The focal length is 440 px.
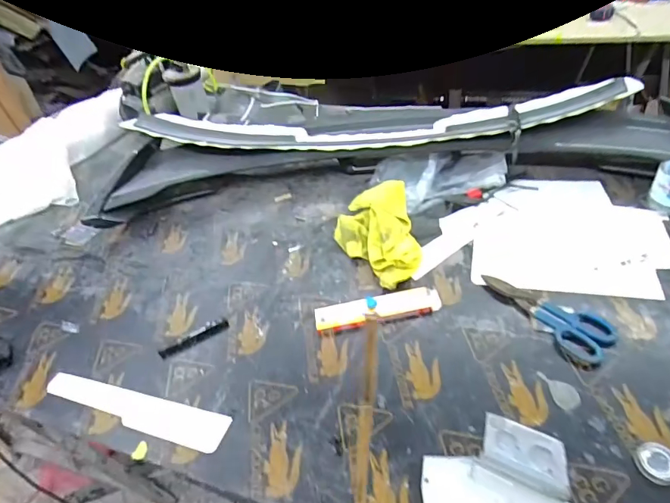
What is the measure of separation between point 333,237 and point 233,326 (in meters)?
0.30

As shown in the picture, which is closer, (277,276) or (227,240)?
(277,276)

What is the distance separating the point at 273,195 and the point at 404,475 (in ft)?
2.58

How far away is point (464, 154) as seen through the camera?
113.7 cm

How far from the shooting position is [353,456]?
0.65 m

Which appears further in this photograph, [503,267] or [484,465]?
[503,267]

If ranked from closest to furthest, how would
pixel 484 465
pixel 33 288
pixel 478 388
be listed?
pixel 484 465 → pixel 478 388 → pixel 33 288

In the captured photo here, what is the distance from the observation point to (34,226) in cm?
122.5

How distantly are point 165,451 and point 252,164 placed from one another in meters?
0.75

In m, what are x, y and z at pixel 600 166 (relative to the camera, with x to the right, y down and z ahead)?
(0.656, -0.210, 1.023)

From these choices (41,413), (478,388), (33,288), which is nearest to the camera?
(478,388)

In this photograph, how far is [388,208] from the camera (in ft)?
3.15

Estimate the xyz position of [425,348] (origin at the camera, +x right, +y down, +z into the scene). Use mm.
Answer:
(163, 173, 765)

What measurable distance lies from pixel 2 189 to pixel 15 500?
1.06 meters

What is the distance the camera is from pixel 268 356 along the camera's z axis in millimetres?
812

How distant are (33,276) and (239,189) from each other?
513mm

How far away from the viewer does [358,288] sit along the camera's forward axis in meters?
0.90

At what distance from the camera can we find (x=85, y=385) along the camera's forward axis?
83.2 centimetres

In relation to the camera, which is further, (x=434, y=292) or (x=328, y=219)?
(x=328, y=219)

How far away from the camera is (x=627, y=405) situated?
63.3cm

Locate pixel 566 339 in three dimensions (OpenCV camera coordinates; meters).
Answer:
(0.404, 0.154, 0.728)

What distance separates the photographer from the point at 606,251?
2.796ft

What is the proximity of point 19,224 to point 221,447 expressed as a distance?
94.4cm
